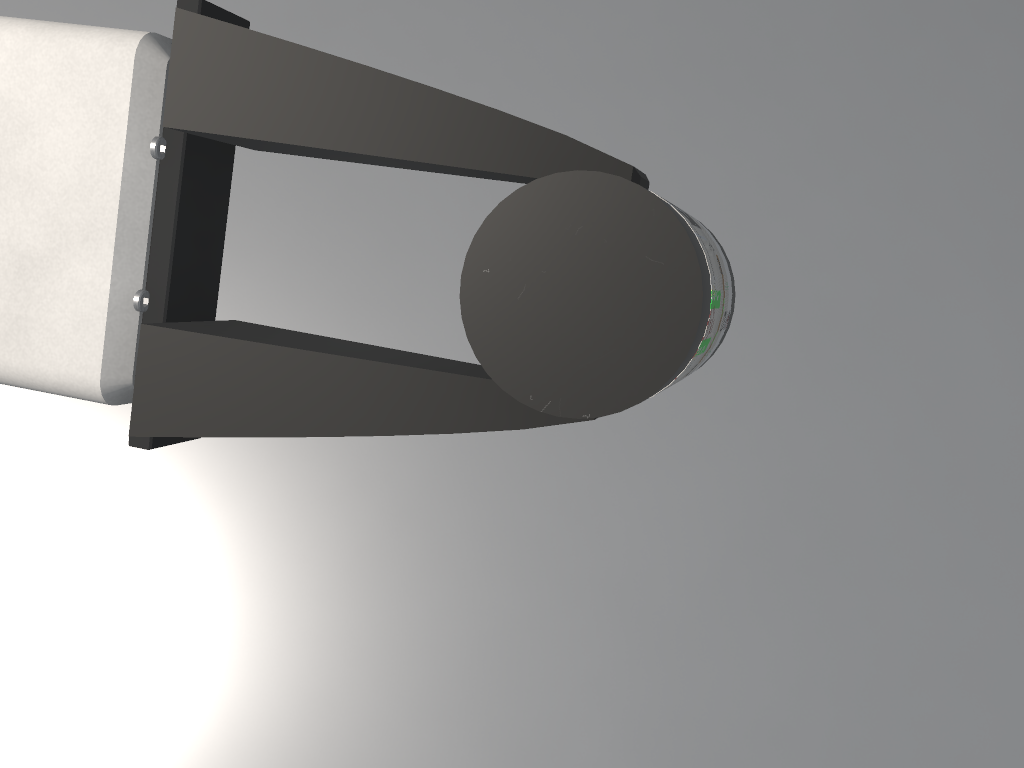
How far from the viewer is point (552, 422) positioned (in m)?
0.249

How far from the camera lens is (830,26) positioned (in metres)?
0.473

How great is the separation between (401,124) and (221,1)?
27.0 cm

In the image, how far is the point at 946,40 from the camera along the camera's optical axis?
0.470 metres

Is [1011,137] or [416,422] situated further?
[1011,137]

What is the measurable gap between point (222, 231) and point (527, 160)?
8.4cm

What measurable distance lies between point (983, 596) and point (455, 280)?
21.5 cm

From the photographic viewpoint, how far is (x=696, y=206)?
450mm

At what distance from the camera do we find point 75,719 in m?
0.398

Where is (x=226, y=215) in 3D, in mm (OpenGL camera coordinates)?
(-68, 40, -288)

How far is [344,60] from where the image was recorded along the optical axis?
24.8cm

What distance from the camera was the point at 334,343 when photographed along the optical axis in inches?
10.93

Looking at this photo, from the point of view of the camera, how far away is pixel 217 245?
286 mm

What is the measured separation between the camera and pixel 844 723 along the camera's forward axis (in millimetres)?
394

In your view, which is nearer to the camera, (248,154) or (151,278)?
(151,278)

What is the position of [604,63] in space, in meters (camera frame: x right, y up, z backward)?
(0.036, 0.125, -0.469)

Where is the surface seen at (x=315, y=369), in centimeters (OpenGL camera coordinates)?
(-4.2, 0.3, -25.4)

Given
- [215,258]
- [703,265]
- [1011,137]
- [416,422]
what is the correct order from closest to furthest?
[703,265] < [416,422] < [215,258] < [1011,137]

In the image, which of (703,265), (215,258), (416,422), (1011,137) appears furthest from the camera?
(1011,137)

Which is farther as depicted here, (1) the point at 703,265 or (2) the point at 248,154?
(2) the point at 248,154

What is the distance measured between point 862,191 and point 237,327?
10.47 inches

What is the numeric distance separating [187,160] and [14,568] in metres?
0.211
